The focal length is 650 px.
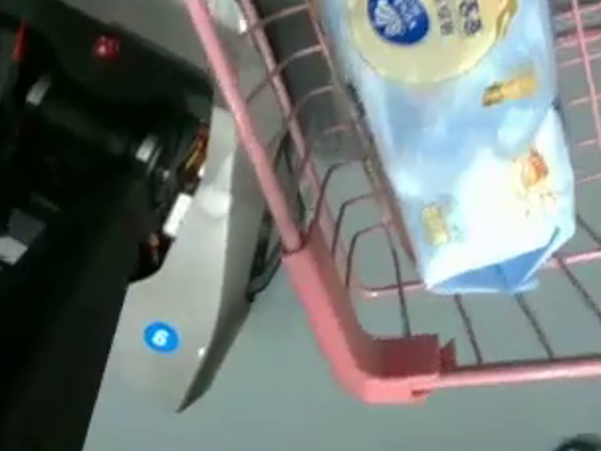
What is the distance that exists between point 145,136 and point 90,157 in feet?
0.27

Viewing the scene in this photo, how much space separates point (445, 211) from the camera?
0.25 metres

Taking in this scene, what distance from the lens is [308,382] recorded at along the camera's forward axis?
48.83 inches

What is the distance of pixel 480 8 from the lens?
21.7cm

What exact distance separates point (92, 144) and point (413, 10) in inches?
28.16

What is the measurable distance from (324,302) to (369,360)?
43mm

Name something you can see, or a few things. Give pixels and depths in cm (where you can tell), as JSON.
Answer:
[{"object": "pale blue pack", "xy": [475, 60], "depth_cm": 22.3}, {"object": "pink wire cart", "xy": [272, 159]}]

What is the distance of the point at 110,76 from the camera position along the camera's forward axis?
81.5 cm

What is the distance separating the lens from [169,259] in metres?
0.94

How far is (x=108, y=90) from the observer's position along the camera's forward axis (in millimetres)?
827

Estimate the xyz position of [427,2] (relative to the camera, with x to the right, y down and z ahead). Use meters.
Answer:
(0.042, -0.075, 0.217)

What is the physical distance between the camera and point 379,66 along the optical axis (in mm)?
228

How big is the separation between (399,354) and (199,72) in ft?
1.85

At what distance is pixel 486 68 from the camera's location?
0.23 meters

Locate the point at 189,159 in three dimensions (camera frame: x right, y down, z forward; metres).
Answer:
(-0.146, -0.085, 0.863)
